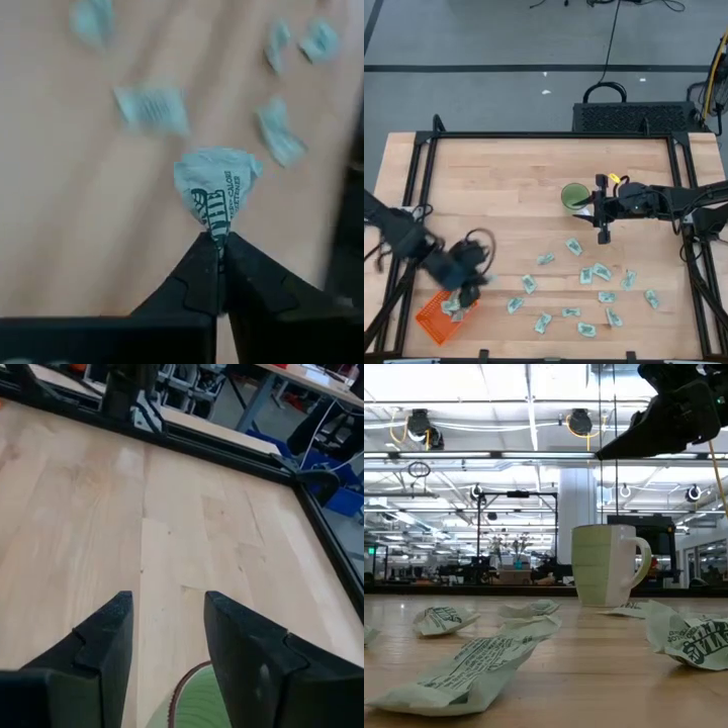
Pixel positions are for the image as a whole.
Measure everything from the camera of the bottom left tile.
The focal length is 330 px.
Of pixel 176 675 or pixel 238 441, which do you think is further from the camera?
pixel 238 441

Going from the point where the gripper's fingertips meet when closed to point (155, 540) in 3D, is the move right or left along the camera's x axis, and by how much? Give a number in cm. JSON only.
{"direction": "left", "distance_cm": 3.0}

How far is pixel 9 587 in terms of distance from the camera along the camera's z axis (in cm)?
28.1

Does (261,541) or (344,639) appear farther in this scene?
(261,541)

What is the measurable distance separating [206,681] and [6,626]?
17.4 centimetres

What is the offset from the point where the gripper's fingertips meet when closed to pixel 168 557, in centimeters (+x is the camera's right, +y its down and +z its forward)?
(-1.3, -0.5, 28.5)

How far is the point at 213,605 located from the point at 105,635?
0.037 meters

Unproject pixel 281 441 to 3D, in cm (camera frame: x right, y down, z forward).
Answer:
(89.8, -96.2, 315.3)

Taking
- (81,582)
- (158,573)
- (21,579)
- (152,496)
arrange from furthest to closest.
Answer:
1. (152,496)
2. (158,573)
3. (81,582)
4. (21,579)

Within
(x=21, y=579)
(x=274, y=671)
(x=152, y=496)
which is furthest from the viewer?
(x=152, y=496)

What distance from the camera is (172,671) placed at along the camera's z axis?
293 millimetres

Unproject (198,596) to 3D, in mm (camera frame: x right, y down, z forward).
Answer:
(17, 57, 370)

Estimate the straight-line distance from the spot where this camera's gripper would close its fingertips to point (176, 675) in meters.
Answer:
0.208

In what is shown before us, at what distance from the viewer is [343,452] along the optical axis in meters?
2.930

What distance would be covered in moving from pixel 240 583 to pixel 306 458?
276.3 centimetres

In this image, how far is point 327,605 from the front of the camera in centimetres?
45.5

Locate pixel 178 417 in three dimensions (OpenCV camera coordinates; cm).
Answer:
(-1.0, -26.5, 68.2)

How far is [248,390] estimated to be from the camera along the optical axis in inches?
145.40

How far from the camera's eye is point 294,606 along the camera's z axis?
426 mm

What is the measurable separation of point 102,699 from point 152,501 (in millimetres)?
416

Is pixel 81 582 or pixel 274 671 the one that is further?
pixel 81 582

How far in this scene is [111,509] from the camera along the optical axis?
1.358 ft

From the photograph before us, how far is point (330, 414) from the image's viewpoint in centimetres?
269.2

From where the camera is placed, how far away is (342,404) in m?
2.360

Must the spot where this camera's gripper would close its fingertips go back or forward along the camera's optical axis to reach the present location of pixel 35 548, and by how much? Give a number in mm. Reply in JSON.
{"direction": "forward", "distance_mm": 213}

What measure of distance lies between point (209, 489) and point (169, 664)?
12.74 inches

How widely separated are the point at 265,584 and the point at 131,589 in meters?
0.183
